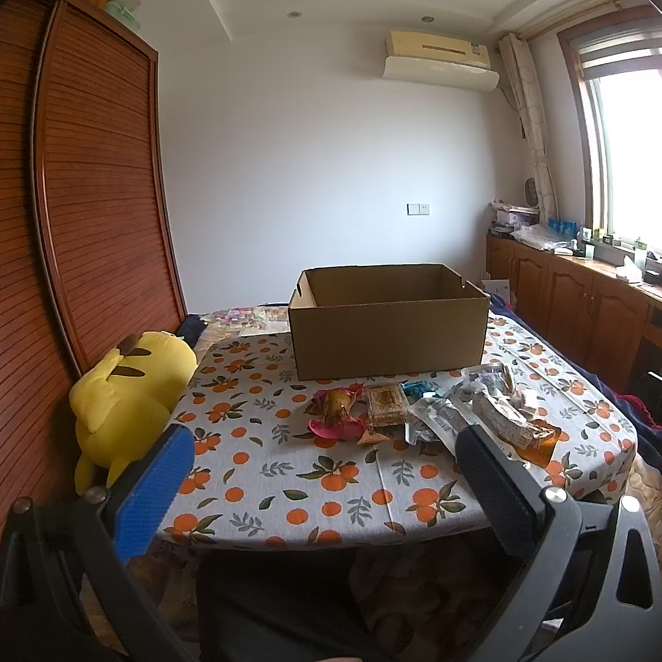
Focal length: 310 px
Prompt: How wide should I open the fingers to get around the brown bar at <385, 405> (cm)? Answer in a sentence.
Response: The width of the brown bar at <385, 405> is 5.3 centimeters.

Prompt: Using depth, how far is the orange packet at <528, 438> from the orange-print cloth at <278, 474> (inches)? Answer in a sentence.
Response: A string stretched from the orange packet at <528, 438> to the orange-print cloth at <278, 474> would measure 11.6 inches.

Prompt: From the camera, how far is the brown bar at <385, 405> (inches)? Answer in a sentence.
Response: Along the camera's viewing axis, the brown bar at <385, 405> is 15.0 inches out.

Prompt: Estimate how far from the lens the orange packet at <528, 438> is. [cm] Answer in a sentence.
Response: The depth of the orange packet at <528, 438> is 30.1 centimeters.

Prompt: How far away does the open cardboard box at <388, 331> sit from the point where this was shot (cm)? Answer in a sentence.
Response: In camera coordinates, the open cardboard box at <388, 331> has a depth of 45.0 centimeters.

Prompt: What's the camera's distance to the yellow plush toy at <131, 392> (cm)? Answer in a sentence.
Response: The yellow plush toy at <131, 392> lies at roughly 58.7 centimeters from the camera.

